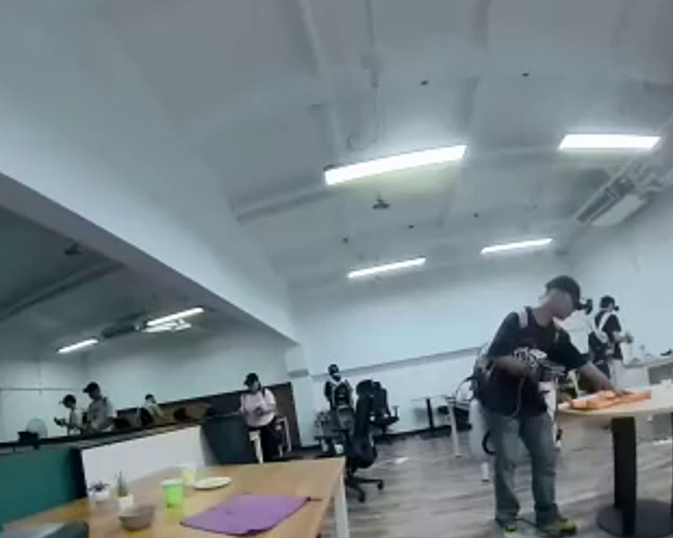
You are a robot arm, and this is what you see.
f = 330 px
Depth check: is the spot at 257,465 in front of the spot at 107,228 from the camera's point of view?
Yes.

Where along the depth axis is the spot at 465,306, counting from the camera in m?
About 5.81 m.

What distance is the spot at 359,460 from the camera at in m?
About 2.66 m.

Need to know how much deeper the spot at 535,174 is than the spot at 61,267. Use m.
About 0.73 m.

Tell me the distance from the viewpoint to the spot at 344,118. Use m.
About 3.27 m.

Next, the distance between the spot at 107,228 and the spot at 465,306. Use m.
About 5.57 m.

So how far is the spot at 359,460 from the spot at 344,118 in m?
About 3.27 m.

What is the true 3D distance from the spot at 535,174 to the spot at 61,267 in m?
About 6.64 m.

